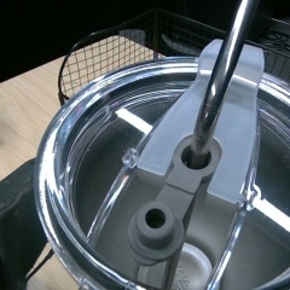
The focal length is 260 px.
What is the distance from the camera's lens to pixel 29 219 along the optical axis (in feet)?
0.22

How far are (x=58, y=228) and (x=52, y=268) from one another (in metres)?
0.29

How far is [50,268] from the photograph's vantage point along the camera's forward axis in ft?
1.02

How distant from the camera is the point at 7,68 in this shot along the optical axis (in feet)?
4.01

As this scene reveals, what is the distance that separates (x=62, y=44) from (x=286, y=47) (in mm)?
1542

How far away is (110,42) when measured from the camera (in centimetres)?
68.4

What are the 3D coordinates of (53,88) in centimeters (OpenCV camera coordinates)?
(-18.5, -11.5, 55.0)

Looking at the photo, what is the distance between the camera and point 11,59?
1218mm

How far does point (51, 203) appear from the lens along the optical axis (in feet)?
0.22

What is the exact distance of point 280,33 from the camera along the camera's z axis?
193.4 cm

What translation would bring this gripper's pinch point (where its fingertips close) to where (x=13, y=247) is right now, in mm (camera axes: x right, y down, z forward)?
(-47, 17, -49)

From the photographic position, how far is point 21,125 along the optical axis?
0.48 m

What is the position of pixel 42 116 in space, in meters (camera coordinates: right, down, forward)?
(-0.184, -0.052, 0.493)

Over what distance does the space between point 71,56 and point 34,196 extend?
2.078ft

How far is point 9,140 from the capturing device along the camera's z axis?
1.491ft

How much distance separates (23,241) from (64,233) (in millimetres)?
12

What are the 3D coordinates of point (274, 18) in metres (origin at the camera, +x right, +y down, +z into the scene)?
(0.981, -0.955, 1.901)

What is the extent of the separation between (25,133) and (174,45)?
1509 mm
